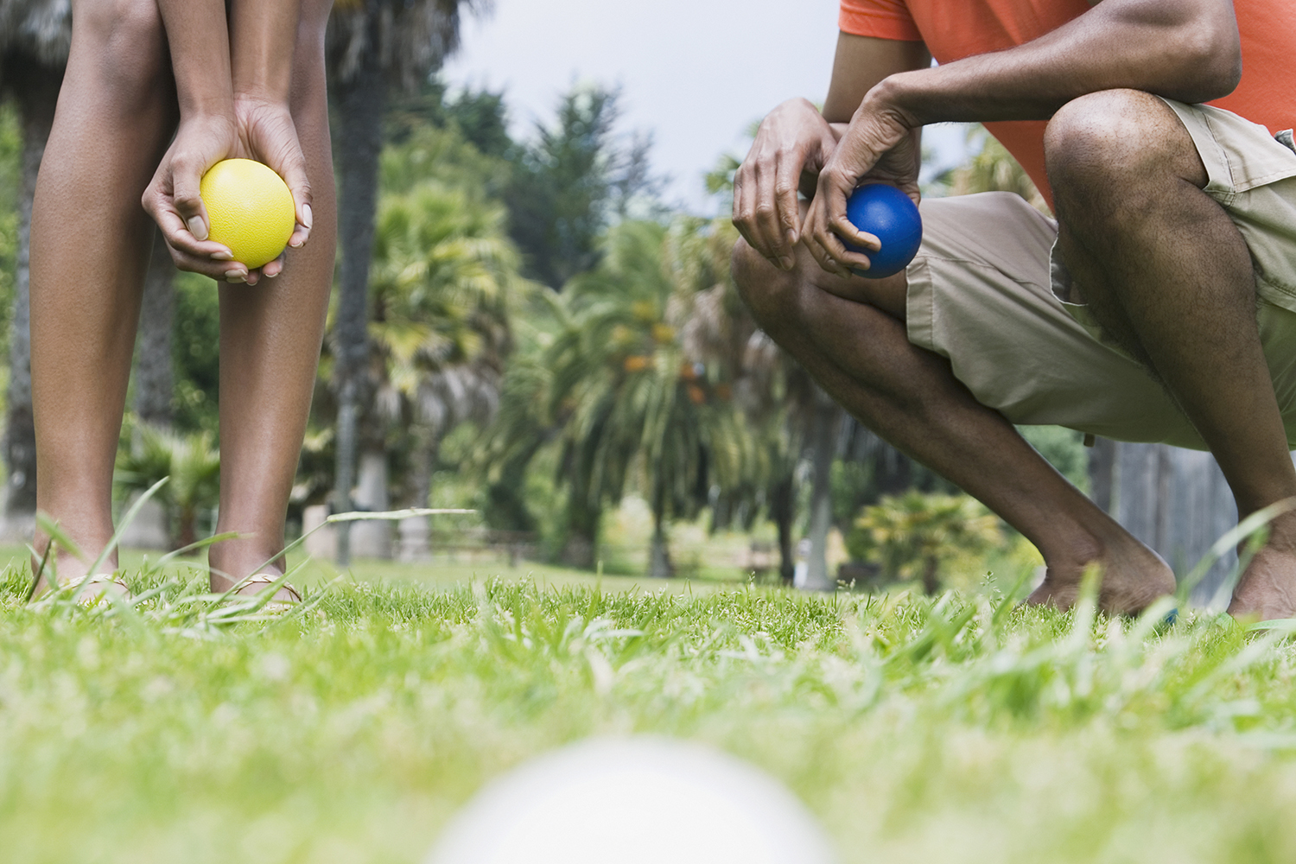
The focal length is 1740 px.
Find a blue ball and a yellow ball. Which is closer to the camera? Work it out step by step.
Blue ball: at (886, 227), depth ≈ 171.5 cm
Yellow ball: at (248, 210), depth ≈ 153.7 cm
Depths: 153.7 < 171.5
Closer: yellow ball
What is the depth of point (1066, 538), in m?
1.778
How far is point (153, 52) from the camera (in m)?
1.627
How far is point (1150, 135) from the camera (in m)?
1.569
